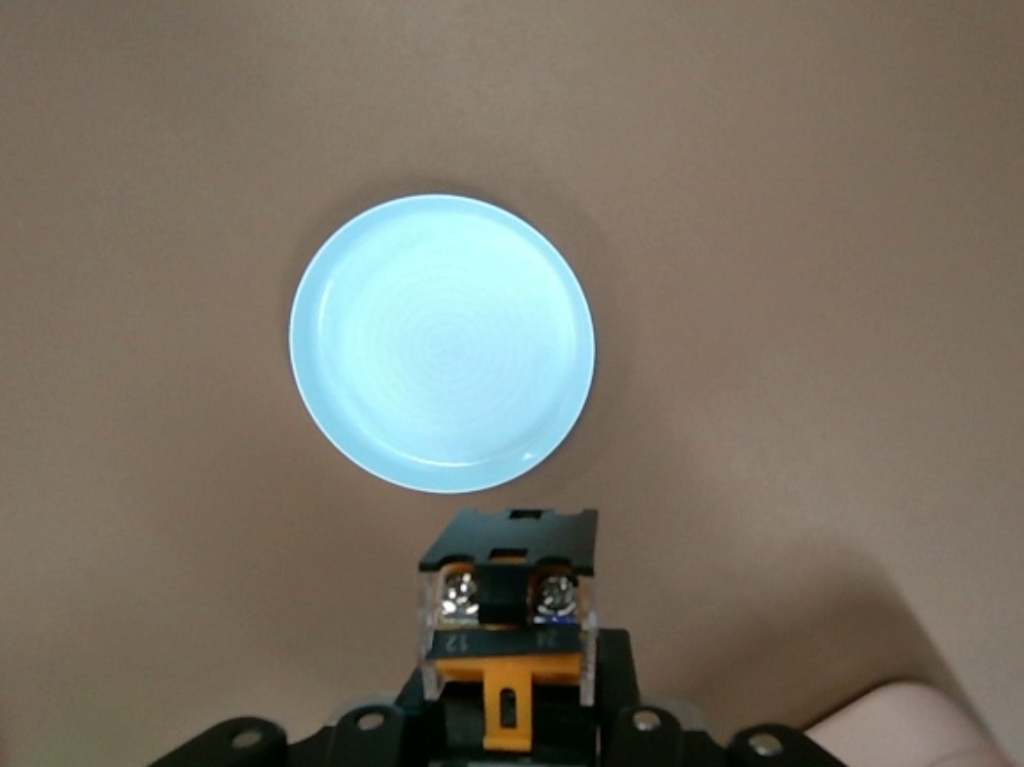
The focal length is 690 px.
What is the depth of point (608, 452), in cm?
47.0
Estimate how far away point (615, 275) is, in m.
0.434
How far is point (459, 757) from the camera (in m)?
0.117
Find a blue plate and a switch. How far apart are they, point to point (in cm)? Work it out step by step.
Blue plate: pixel (445, 342), depth ≈ 43.7 cm
Switch: pixel (509, 624), depth ≈ 11.8 cm
Difference across the image ≈ 11.4 cm
Depth difference = 43.7 − 11.8 = 31.9 cm
Distance = √(difference across the image² + depth difference²) = √(11.4² + 31.9²) = 33.9 cm
